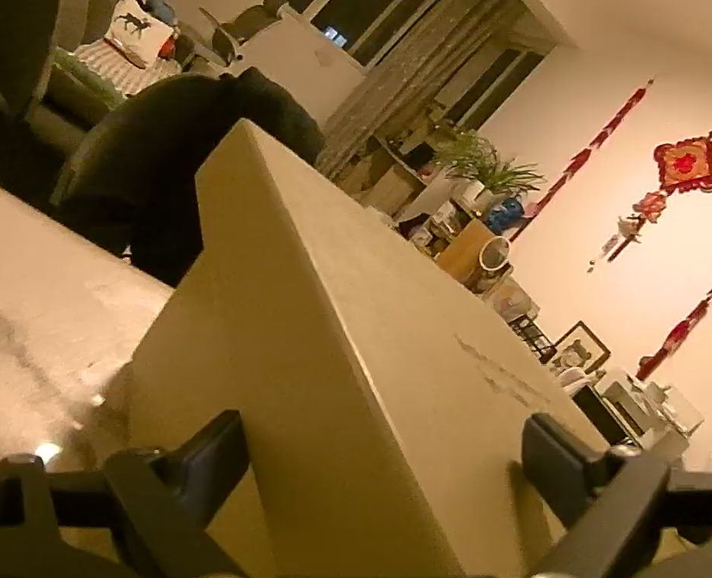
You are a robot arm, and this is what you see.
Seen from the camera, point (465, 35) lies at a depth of 479.5cm.
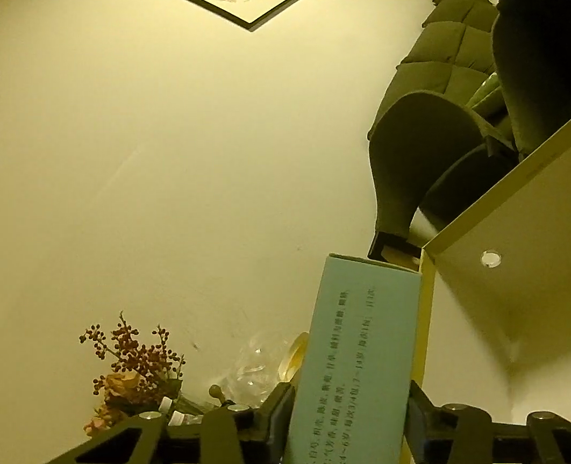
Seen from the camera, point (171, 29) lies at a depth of 137.7cm.
